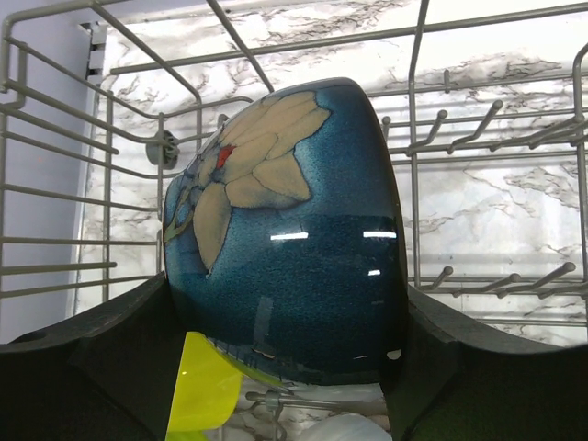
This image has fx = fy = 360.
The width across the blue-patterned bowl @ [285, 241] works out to 7.5 cm.
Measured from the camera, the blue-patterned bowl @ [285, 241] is 9.7 cm away.
